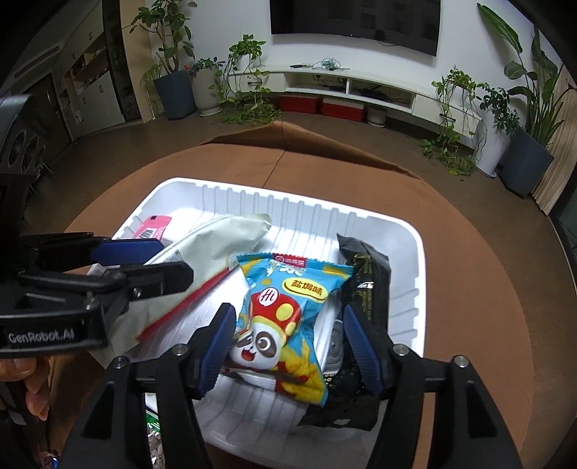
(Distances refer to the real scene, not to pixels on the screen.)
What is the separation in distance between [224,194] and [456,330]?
26.8 cm

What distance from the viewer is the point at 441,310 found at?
0.533 feet

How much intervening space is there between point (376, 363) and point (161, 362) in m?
0.075

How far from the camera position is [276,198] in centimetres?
20.8

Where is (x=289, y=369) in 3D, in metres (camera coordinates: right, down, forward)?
(0.000, 0.063, 0.105)

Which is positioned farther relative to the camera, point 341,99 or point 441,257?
point 341,99

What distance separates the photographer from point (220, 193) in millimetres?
226

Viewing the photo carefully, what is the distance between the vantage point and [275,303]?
0.124 meters

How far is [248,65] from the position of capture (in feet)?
4.403

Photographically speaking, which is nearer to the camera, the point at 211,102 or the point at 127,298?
the point at 127,298

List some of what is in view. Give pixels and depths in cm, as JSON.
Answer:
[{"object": "blue snack bag", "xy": [285, 318], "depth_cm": 11.7}]

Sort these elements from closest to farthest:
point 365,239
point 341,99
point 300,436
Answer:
point 300,436 → point 365,239 → point 341,99

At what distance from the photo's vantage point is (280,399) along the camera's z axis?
12.8cm

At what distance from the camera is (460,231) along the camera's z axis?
218 millimetres

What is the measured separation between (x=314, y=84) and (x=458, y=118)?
1143 mm

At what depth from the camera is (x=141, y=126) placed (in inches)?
75.97

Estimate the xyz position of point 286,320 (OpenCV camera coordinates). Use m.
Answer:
(-0.002, 0.039, 0.116)

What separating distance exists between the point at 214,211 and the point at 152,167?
0.787 feet
